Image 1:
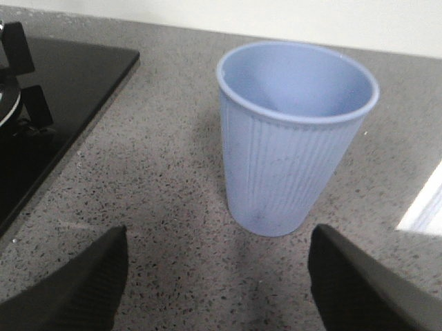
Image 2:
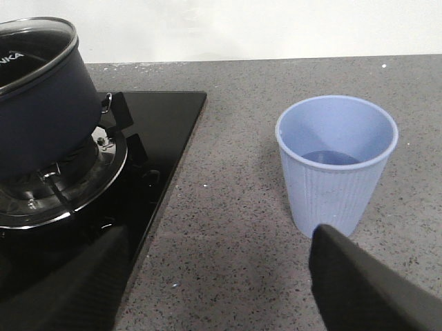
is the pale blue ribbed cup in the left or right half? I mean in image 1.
Right.
